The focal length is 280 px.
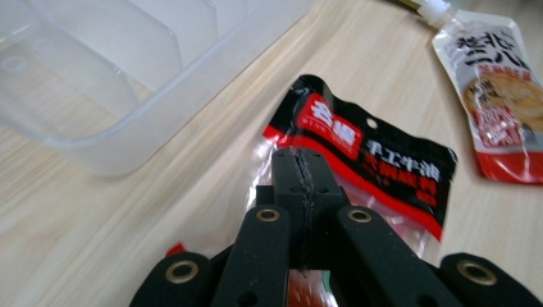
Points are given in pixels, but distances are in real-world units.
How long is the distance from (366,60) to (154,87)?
157 millimetres

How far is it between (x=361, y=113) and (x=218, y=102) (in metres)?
0.096

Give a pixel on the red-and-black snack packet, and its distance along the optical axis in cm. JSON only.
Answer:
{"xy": [364, 159], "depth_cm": 16.4}

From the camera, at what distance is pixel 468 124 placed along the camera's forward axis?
0.659ft

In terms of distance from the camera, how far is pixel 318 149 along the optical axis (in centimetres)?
15.4

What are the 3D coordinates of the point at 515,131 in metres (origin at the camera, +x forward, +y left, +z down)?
(0.183, -0.162, -0.015)

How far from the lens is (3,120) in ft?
0.505

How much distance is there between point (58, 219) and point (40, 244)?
0.013 metres

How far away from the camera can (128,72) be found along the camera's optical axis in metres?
0.179

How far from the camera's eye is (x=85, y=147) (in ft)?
0.339

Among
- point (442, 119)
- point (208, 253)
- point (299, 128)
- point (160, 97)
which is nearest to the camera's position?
point (160, 97)

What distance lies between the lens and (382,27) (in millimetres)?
238

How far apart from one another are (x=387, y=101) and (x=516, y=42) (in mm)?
136

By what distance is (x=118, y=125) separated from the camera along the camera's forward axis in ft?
0.348

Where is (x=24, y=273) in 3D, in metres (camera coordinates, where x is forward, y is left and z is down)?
(0.124, 0.111, 0.054)

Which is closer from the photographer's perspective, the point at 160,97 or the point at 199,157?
the point at 160,97

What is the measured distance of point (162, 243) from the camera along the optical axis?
0.138 meters

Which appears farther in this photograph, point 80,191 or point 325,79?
point 325,79
